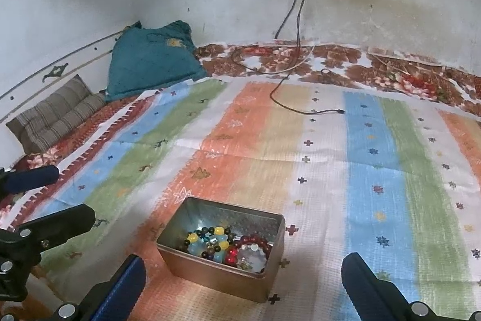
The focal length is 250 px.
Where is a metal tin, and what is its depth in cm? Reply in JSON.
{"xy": [194, 213], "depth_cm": 36.0}
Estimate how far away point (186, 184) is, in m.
0.46
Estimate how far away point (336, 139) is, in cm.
52.7
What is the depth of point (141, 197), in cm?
44.2
